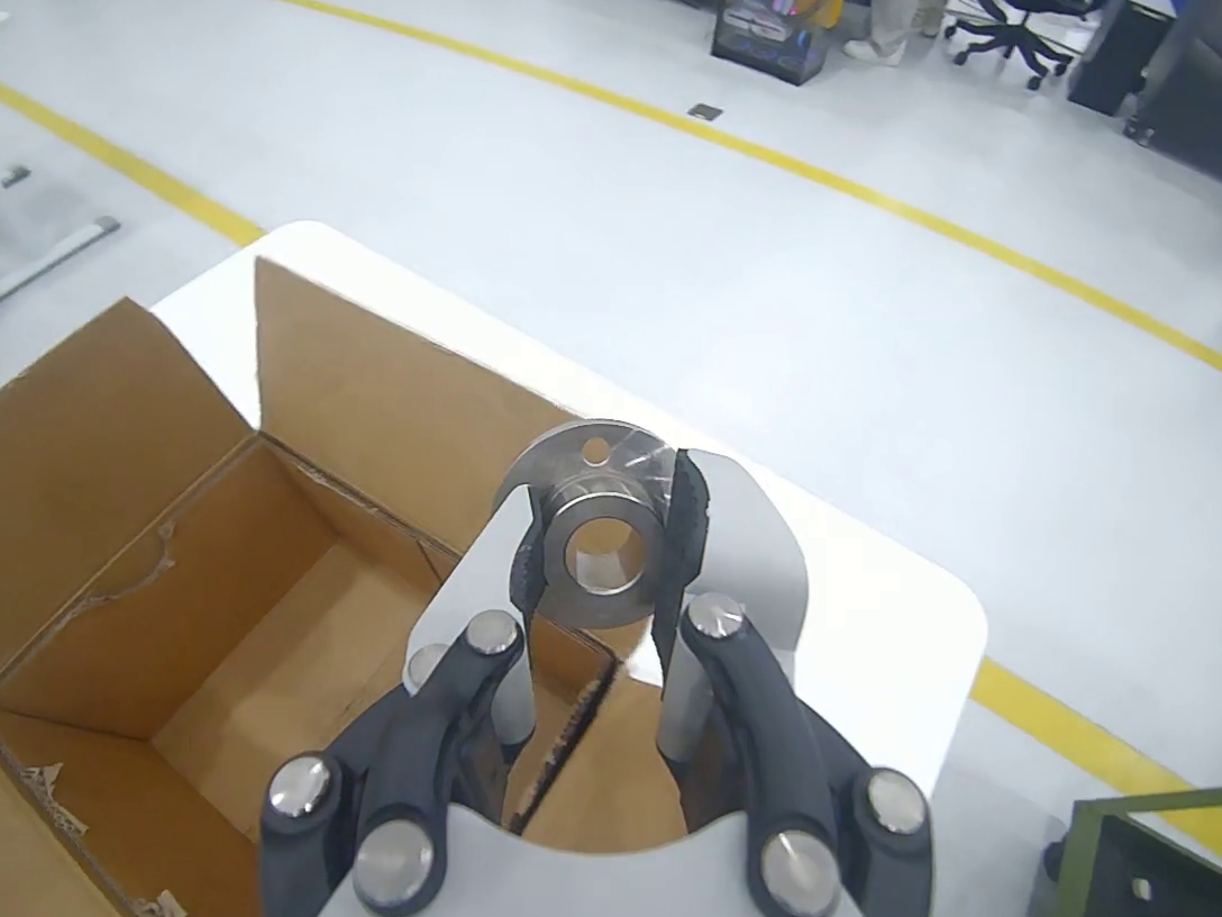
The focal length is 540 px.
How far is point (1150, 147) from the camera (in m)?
2.265
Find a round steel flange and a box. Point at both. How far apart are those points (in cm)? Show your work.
Round steel flange: pixel (596, 480), depth ≈ 12.7 cm
Box: pixel (157, 599), depth ≈ 35.9 cm
Offset across the image ≈ 31.5 cm
Depth offset = 35.9 - 12.7 = 23.2 cm
Distance = sqrt(offset across the image^2 + depth offset^2) = sqrt(31.5^2 + 23.2^2) = 39.1 cm
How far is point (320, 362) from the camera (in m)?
0.328
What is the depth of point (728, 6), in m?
2.262
